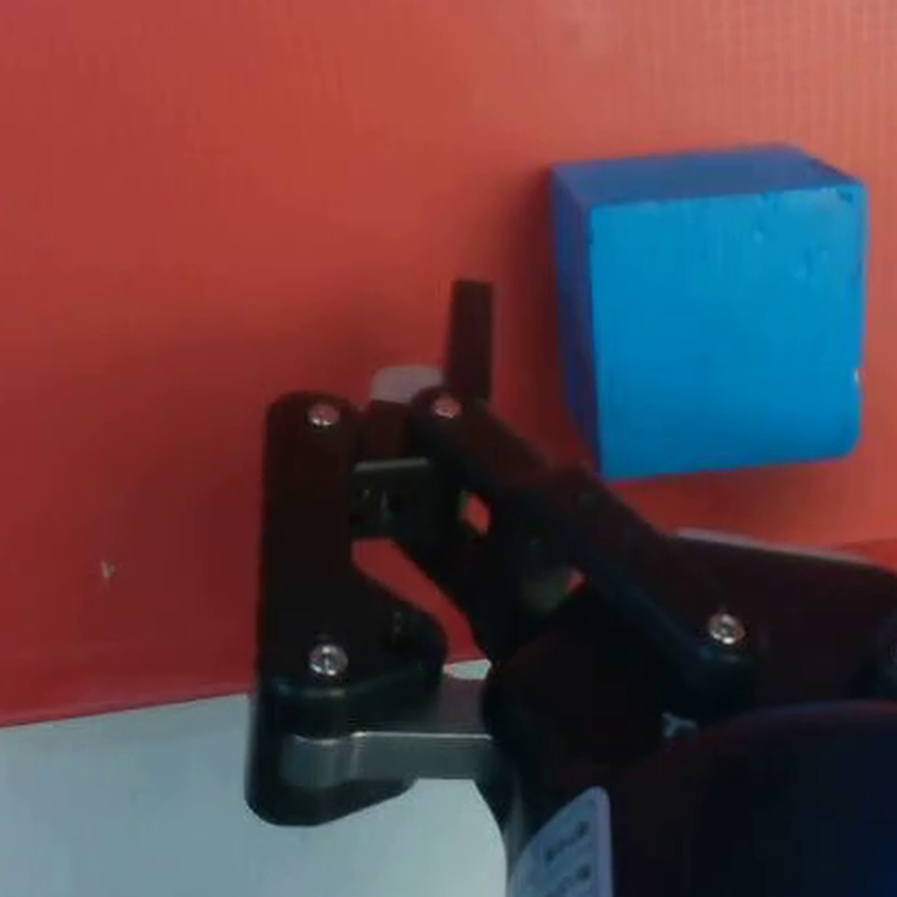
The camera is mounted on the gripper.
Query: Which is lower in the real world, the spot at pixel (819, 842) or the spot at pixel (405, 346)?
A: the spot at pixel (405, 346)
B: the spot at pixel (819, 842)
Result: A
